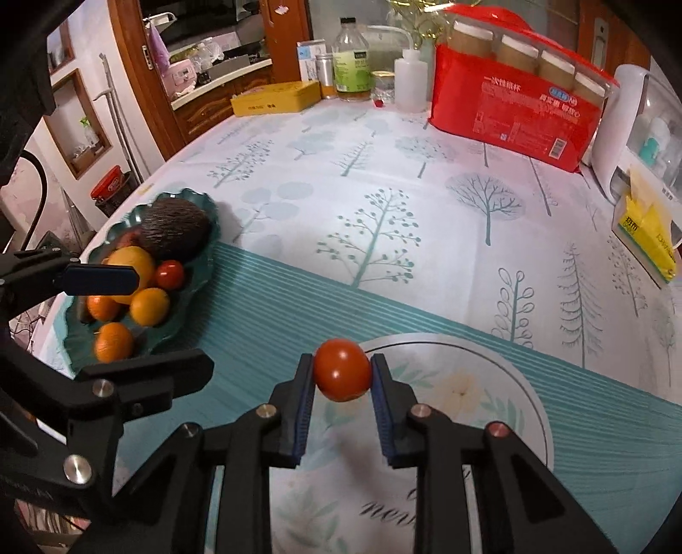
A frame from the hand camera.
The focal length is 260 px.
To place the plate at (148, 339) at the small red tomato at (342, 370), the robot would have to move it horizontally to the right in the image.
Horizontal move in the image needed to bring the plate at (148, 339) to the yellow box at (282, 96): right.
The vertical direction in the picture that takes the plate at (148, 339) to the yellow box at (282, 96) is up.
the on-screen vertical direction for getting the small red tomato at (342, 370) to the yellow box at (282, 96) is up
